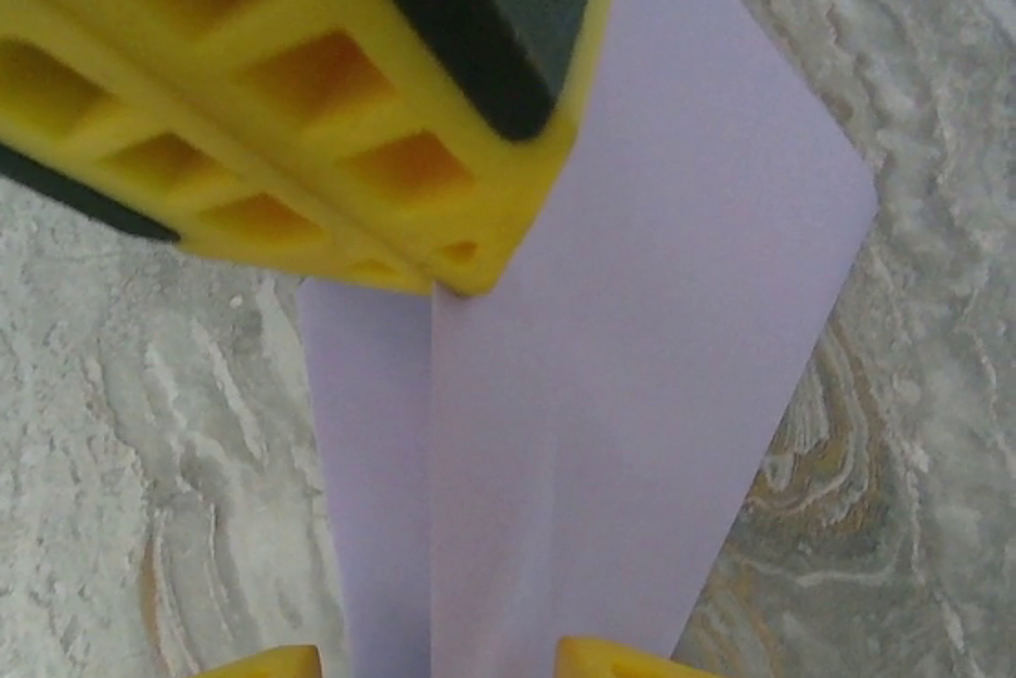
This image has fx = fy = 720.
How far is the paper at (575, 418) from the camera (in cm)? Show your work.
Actual size ≈ 7.9 cm
Opposite edges: (379, 326), (743, 497)
Size in pixels = √((743 − 379)² + (497 − 326)²) = 402 px
Depth = focal length × actual size ÷ size in pixels = 720 × 7.9 ÷ 402 = 14.1 cm
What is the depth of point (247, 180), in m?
0.064
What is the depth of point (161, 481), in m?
0.129
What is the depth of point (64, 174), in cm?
6.5
